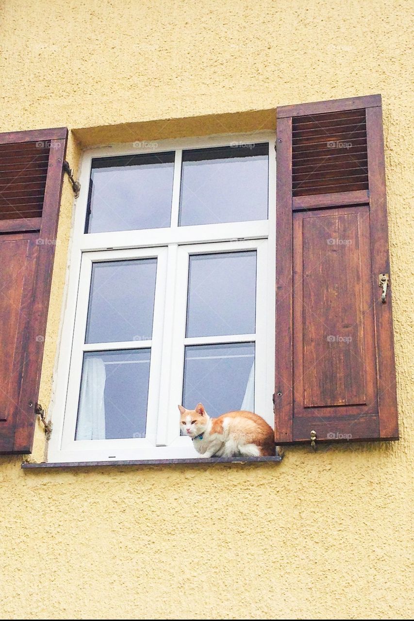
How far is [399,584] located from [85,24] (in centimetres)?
365

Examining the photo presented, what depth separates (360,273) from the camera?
4.52 meters

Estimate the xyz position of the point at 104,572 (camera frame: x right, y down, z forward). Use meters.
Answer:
(-0.44, 1.12, 4.11)

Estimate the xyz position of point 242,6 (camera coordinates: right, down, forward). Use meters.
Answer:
(0.20, -1.75, 5.53)

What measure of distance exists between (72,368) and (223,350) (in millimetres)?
778

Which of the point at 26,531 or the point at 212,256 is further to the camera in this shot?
the point at 212,256

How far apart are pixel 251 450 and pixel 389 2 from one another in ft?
8.83

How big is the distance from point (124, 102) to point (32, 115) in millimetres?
528

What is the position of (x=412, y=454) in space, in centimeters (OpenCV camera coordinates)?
(89, 62, 416)

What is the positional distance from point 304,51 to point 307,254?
1.32 metres

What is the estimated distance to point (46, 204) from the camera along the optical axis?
5.02 m

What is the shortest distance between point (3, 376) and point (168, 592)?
133cm

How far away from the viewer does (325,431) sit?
13.7 feet

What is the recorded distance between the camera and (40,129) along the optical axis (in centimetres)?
528

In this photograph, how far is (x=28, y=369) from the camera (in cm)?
459

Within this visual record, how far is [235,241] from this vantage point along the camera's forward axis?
505 centimetres

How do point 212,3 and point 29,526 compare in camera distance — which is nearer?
point 29,526

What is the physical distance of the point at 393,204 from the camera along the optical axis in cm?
475

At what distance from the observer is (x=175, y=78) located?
17.6 feet

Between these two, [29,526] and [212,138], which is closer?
[29,526]

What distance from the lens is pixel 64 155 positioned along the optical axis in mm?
5191
